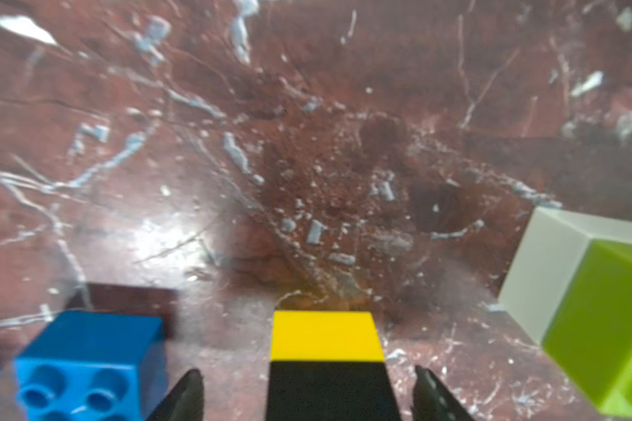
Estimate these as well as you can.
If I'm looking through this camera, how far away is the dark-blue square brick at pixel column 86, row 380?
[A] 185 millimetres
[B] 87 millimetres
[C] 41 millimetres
B
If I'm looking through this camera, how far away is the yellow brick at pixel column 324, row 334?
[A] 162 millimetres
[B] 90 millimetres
B
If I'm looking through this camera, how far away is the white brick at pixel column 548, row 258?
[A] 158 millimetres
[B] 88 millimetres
B
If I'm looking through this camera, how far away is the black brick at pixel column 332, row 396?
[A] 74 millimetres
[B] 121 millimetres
A
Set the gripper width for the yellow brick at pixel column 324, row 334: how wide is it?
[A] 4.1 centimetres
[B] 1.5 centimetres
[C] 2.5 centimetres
B
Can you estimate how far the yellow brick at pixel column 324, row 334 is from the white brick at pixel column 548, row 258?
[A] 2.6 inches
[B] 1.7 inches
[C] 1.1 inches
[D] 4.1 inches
A
